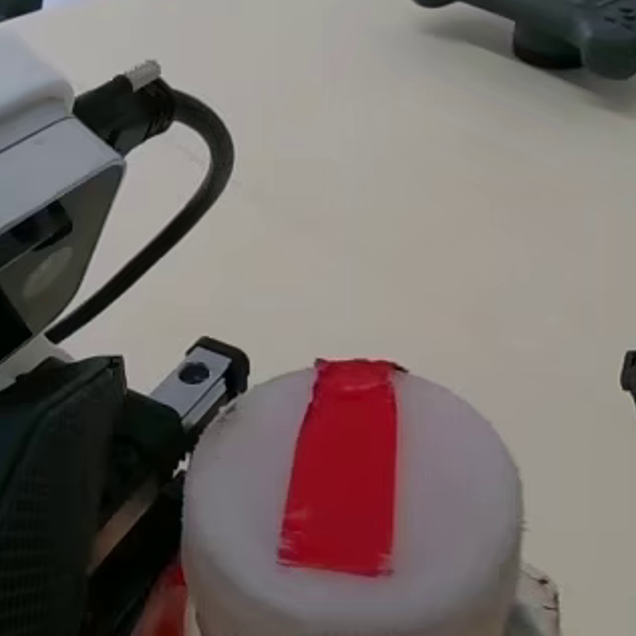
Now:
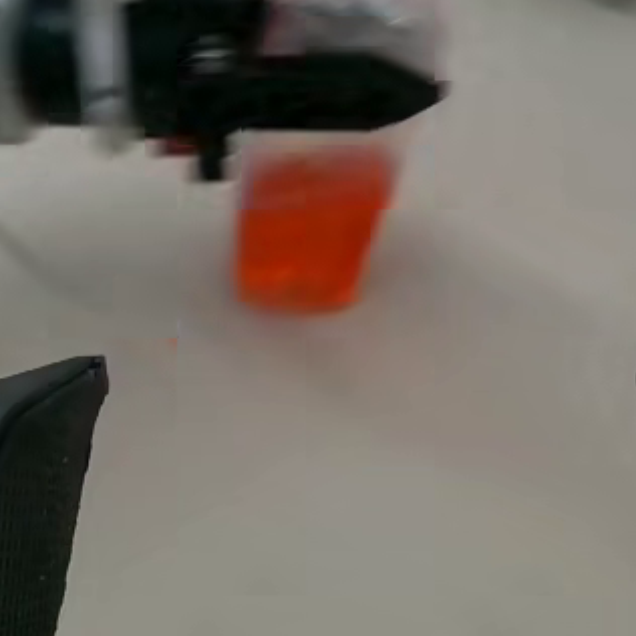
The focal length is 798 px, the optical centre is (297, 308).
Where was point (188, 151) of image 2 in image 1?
moved
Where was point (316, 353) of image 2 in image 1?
hidden
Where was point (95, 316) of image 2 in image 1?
hidden
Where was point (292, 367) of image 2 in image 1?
hidden
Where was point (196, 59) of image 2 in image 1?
moved
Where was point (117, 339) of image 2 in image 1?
hidden
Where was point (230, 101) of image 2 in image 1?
moved
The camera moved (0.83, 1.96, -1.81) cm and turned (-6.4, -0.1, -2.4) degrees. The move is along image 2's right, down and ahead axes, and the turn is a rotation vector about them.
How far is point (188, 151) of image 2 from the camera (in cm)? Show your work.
In image 1: it moved, so can't triangulate
Estimated depth ≈ 28.0 cm
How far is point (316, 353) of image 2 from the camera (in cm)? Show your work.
In image 1: hidden, so can't triangulate
Estimated depth ≈ 32.6 cm
